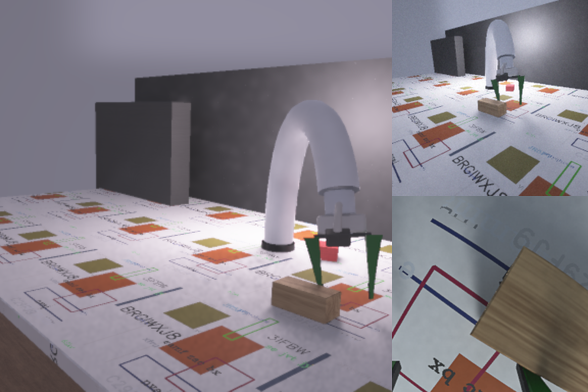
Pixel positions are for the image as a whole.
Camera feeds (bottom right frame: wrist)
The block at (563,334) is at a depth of 86 mm.
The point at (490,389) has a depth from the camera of 134 mm.
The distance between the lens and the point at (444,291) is 134 mm.
